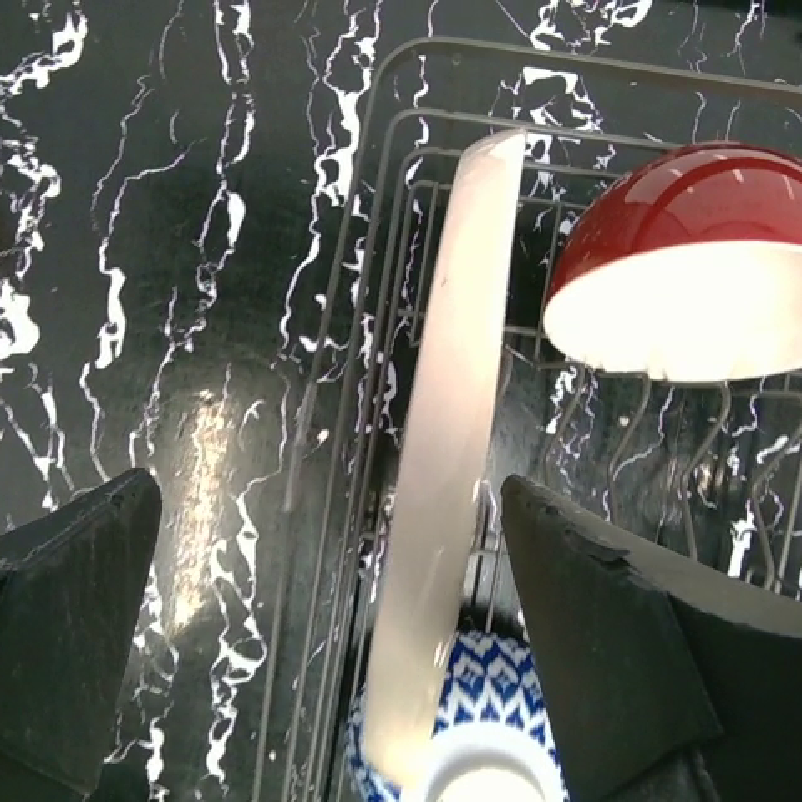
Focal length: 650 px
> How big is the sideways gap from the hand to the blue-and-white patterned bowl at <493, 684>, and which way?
For the blue-and-white patterned bowl at <493, 684>: 6.8 cm right.
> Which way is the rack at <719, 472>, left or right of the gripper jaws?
Should be right.
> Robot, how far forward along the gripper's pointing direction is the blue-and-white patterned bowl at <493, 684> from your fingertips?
1.0 cm from the fingertips.
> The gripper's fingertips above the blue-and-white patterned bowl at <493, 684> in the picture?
Yes.
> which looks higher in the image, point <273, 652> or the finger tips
The finger tips are higher in the image.
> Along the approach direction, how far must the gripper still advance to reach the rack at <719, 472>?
Approximately 11.0 cm.
